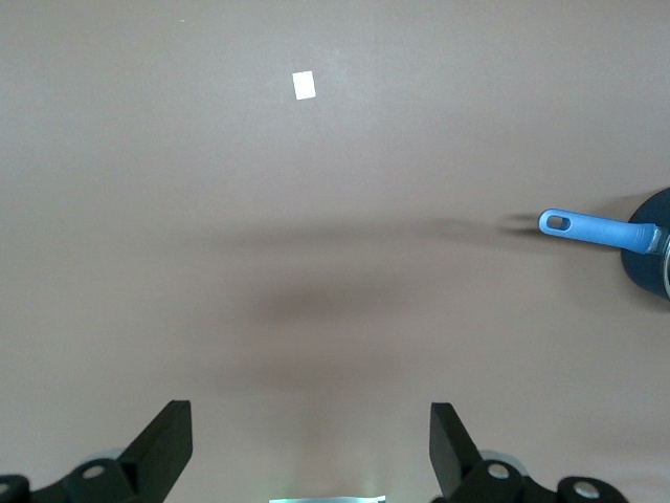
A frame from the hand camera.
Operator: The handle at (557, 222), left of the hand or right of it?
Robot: Right.
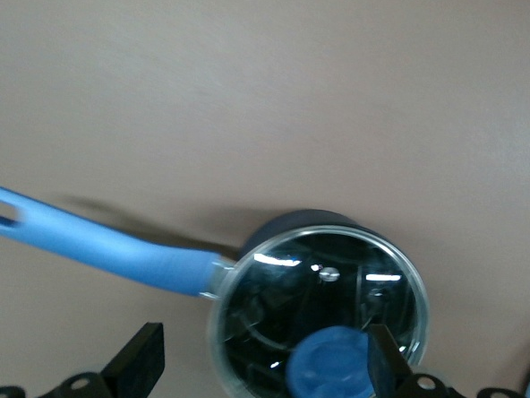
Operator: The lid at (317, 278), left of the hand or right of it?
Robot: Right.
